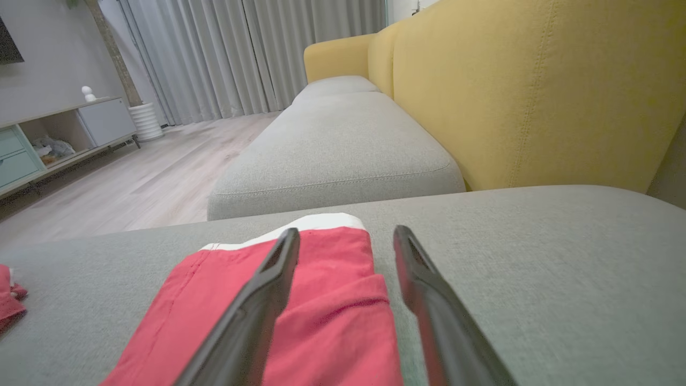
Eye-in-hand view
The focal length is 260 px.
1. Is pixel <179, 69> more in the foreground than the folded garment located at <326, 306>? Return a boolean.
false
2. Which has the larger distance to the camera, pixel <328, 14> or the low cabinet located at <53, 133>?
pixel <328, 14>
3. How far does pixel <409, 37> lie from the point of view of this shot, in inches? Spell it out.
forty inches
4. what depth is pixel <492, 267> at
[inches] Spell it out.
nine inches
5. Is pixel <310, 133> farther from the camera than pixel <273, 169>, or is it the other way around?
pixel <310, 133>
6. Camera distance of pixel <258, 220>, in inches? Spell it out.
fourteen inches
